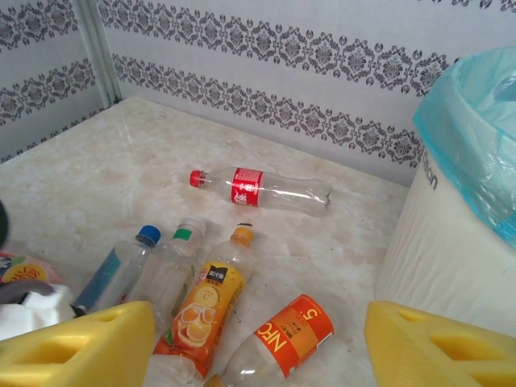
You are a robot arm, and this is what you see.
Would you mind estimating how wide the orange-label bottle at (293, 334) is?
My estimate is 0.073 meters.
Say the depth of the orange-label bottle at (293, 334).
About 0.337 meters.
